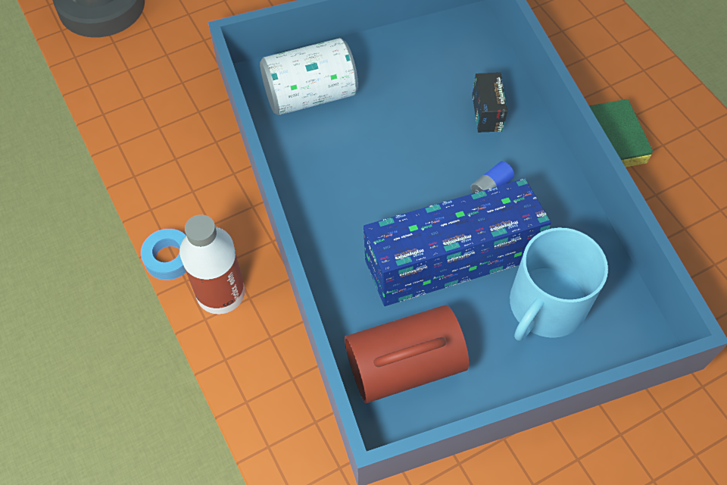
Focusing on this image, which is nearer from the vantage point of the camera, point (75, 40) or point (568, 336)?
point (568, 336)

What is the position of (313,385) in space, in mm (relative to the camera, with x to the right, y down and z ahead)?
(-55, 155, 923)

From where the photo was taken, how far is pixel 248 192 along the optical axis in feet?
3.43

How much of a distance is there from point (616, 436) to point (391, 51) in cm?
57.9

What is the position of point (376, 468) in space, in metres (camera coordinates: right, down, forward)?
(0.013, 0.220, 0.827)

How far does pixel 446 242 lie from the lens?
3.026 feet

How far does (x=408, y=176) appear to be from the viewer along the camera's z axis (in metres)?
1.05

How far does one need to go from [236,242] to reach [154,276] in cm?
10.3

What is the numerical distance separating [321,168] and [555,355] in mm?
363

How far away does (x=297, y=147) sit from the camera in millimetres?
1075

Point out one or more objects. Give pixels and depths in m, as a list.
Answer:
- battery (494, 177): 1.022 m
- box (489, 102): 1.057 m

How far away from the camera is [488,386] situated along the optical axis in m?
0.92

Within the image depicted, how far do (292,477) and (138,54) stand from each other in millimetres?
616

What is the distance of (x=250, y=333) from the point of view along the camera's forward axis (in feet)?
3.13

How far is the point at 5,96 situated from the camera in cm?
198.0

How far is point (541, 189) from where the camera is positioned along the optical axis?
104.4 cm

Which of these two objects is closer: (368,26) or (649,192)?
(649,192)

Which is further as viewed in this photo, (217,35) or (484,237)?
(217,35)
